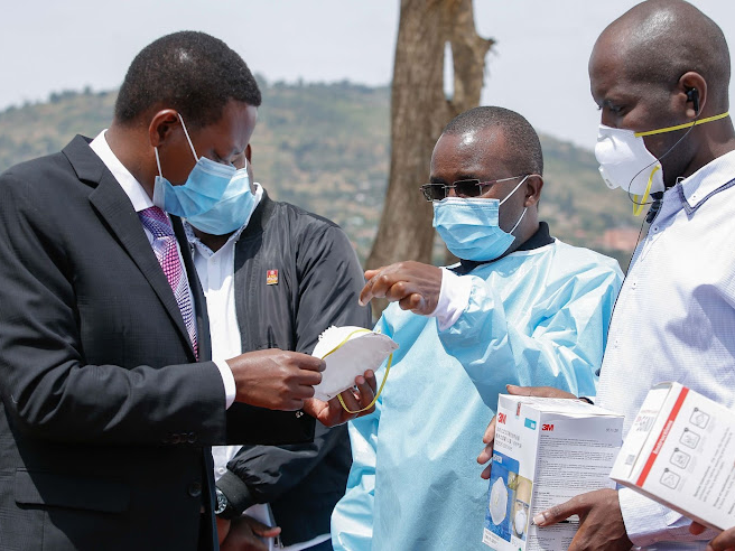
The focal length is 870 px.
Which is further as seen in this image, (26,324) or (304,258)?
(304,258)

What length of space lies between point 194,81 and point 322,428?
5.01ft

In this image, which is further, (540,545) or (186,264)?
(186,264)

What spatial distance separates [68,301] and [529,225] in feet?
6.15

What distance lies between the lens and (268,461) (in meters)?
3.46

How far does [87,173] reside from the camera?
2.57 meters

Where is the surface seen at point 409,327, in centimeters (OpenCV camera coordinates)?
(16, 20, 341)

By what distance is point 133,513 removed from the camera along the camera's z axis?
246cm

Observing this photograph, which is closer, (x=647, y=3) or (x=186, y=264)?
(x=647, y=3)

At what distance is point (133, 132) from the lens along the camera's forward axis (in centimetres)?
273

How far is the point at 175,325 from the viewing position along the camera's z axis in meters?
2.54

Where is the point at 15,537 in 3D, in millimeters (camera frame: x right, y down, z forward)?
(-945, 702, 2366)

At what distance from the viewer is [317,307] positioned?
11.9ft

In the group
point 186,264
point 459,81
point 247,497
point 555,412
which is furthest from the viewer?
point 459,81

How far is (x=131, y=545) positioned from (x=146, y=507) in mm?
108

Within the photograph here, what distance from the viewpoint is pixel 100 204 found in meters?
2.52

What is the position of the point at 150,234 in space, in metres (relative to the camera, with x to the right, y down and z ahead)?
(-0.69, -0.13, 2.80)

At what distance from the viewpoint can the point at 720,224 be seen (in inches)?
87.4

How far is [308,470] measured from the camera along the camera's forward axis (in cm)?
352

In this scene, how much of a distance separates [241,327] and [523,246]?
1.20 meters

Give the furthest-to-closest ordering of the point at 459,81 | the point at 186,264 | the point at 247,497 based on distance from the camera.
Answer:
the point at 459,81
the point at 247,497
the point at 186,264

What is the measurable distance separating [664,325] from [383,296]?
0.81m

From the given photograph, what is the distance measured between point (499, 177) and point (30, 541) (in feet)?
6.89
